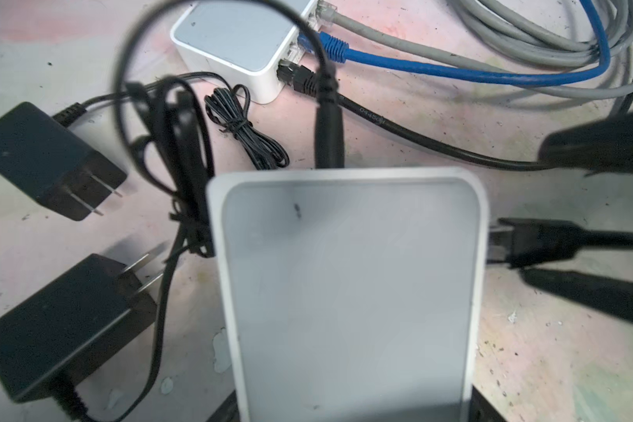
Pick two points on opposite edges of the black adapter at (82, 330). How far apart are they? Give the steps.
Actual span ~ 4.0 cm
Opposite edges: (50, 283), (104, 361)
Apparent span = sqrt((104 - 50)**2 + (361 - 283)**2) = 95 px
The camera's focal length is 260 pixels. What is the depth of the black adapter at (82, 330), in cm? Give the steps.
Distance from the camera = focal length * actual span / apparent span = 260 * 4.0 / 95 = 10.9 cm
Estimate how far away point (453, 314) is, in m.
0.070
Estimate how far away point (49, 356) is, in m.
0.108
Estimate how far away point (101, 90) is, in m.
0.176
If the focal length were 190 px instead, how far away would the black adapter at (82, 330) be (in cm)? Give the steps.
Distance from the camera = focal length * actual span / apparent span = 190 * 4.0 / 95 = 8.0 cm
